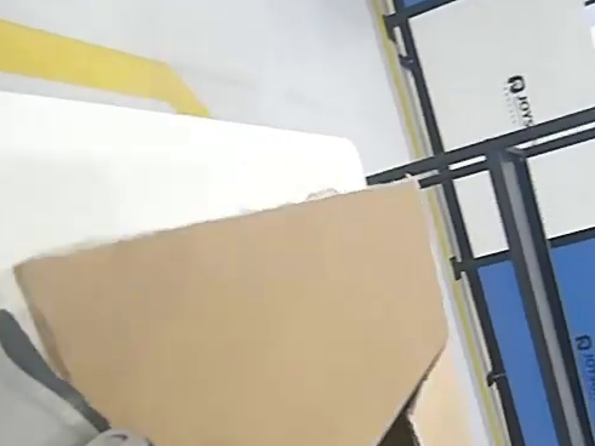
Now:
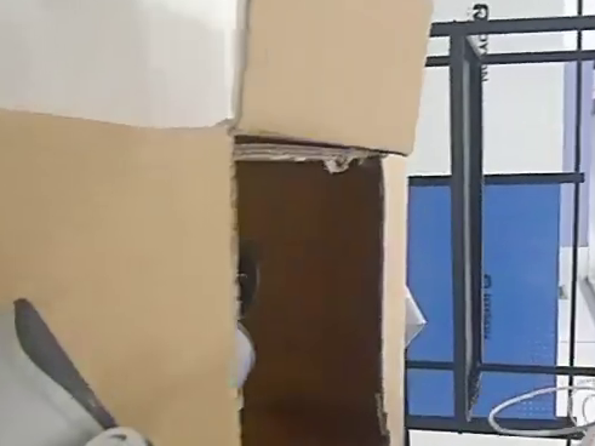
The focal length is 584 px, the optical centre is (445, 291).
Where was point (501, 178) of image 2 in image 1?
[569, 237]
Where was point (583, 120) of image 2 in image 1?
out of view
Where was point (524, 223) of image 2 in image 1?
out of view
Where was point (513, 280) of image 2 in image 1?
out of view
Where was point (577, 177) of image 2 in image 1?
out of view
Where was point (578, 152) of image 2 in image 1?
out of view
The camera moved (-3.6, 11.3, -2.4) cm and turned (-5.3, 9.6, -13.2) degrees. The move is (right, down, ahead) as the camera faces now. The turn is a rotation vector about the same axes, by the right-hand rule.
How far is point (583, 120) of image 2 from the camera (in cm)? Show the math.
Match in image 1: out of view, so can't triangulate
Depth by eye ~ 304.9 cm
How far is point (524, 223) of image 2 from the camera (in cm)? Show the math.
Match in image 1: out of view, so can't triangulate
Depth by eye ~ 322.0 cm
